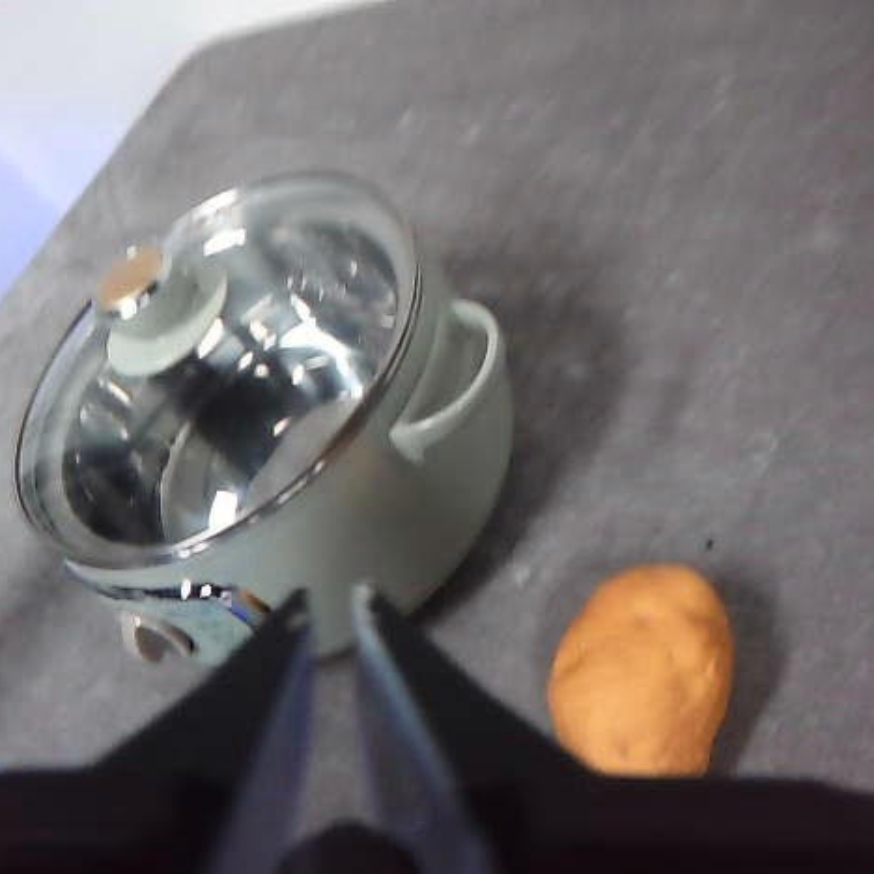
**Question:** how big is the lid @ (236,344) lengthwise
Measure in inches. Round it.
**Answer:** 9

**Question:** I need the width of the pot @ (269,415). Measure in inches. Round it.
**Answer:** 8

**Question:** What is the distance between the camera and the potato @ (643,663)? Measure in inches. Round it.
**Answer:** 12

**Question:** Estimate the camera's range to the lid @ (236,344). Measure in inches. Round it.
**Answer:** 20

